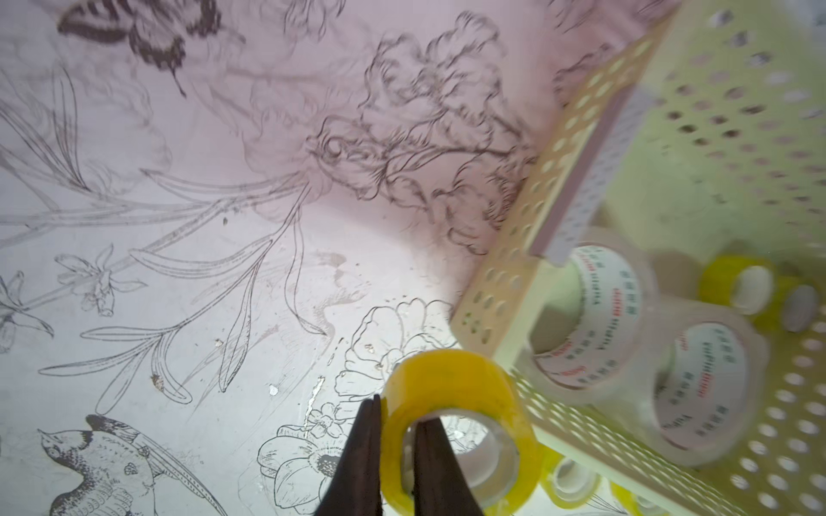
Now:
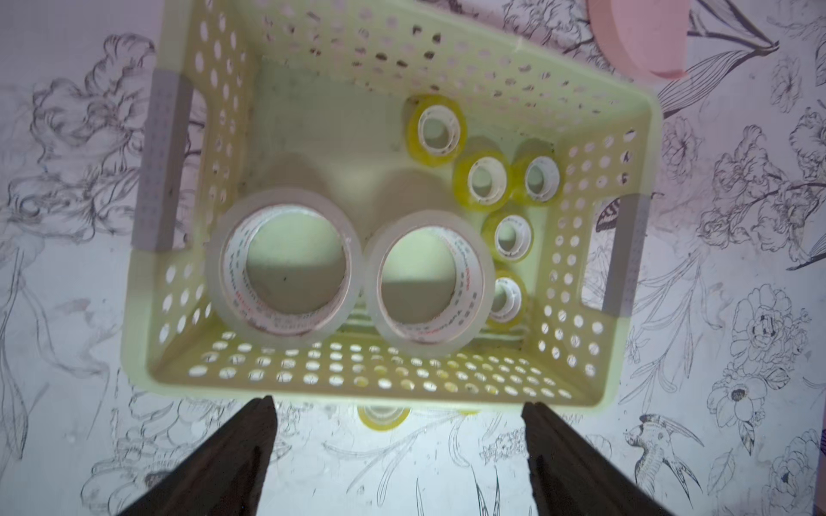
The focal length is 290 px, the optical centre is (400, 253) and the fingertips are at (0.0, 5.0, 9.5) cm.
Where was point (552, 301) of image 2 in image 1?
[768, 440]
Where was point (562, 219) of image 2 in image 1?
[803, 358]
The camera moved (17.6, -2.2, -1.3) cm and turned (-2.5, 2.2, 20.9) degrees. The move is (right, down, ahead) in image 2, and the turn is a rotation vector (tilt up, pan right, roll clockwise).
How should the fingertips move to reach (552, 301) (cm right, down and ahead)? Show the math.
In image 1: (768, 440)
Lens distortion: small
With the camera's turn undone = (768, 440) rotated by (2.5, -2.2, -20.9) degrees = (772, 284)
Shift in x = 772 - 552 = 220 px
Pixels from centre = 772 - 400 = 372 px
Depth = (focal length * move right - pixels from centre * move ahead) / shift = (290 * 17.6 - 372 * (-1.3)) / 220 = (5104 - (-483.6)) / 220 = 5587.6 / 220 = 25.4 cm
Right of the camera: about 13.4 cm
Down from the camera: about 4.0 cm
From the fingertips = (right, down, depth) - fingertips = (13.4, 4.0, 25.4) - (0.0, 5.0, 9.5) = (13.4, -1.0, 15.9) cm
Between the fingers? no
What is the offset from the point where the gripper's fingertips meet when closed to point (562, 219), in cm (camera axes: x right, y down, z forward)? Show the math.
In image 1: (803, 358)
Lens distortion: small
With the camera's turn undone = (803, 358) rotated by (2.5, -2.2, -20.9) degrees = (779, 200)
Shift in x = 779 - 562 = 217 px
Pixels from centre = 779 - 400 = 379 px
Depth = (focal length * move right - pixels from centre * move ahead) / shift = (290 * 17.6 - 379 * (-1.3)) / 217 = (5104 - (-492.7)) / 217 = 5596.7 / 217 = 25.8 cm
Right of the camera: about 14.5 cm
Down from the camera: about -2.8 cm
From the fingertips = (right, down, depth) - fingertips = (14.5, -2.8, 25.8) - (0.0, 5.0, 9.5) = (14.5, -7.8, 16.3) cm
Between the fingers? no
